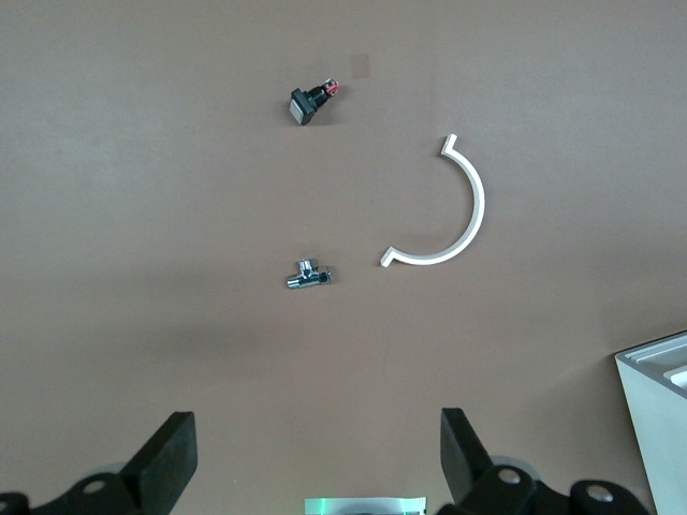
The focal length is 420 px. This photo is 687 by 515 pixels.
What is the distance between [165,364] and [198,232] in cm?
20.3

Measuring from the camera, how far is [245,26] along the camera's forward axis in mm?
522

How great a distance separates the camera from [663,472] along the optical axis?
1.916 feet

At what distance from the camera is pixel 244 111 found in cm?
54.2

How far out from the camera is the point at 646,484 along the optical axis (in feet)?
2.135

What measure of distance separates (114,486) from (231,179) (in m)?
0.493

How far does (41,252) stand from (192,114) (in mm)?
289

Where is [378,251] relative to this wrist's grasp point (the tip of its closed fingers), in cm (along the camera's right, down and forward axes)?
(5.4, -7.7, 41.4)

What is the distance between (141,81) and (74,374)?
0.430 metres

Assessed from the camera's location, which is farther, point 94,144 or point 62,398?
point 62,398

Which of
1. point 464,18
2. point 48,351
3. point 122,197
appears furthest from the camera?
point 48,351

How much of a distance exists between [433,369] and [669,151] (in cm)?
43.9

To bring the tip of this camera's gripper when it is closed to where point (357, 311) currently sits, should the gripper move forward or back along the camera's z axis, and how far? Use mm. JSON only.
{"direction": "forward", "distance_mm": 430}

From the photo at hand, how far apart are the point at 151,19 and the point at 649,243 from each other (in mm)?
730

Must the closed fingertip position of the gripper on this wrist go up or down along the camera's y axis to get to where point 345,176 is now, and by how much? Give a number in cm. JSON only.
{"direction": "up", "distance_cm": 17.7}

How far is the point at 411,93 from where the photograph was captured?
54.0 cm

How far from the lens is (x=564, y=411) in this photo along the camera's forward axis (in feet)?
2.057

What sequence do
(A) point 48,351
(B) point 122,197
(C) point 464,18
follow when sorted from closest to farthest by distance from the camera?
(C) point 464,18 → (B) point 122,197 → (A) point 48,351

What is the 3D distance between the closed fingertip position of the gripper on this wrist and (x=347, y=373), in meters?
0.459

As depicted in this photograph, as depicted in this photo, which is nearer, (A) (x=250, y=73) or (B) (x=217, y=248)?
(A) (x=250, y=73)

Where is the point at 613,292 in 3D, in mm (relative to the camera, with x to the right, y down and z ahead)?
(383, 43, 593)

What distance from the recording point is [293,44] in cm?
52.7

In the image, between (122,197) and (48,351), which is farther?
(48,351)

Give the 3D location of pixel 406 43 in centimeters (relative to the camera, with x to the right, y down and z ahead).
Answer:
(7.6, -28.0, 52.8)

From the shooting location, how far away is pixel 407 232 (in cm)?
57.4

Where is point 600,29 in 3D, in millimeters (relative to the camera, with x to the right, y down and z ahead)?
(324, -298, 527)

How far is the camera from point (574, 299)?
1.950 feet
